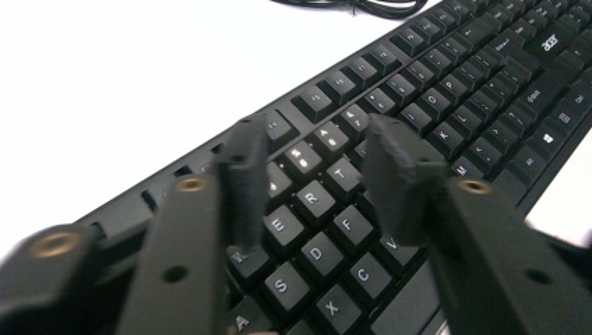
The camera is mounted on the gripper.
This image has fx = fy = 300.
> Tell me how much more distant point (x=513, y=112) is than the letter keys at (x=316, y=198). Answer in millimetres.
roughly 41 mm
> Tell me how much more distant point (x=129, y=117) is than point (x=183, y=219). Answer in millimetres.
roughly 96 mm
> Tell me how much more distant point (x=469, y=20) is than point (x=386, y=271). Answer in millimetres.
roughly 90 mm
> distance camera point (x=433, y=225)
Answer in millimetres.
roughly 80 mm
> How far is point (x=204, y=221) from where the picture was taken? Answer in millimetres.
roughly 67 mm
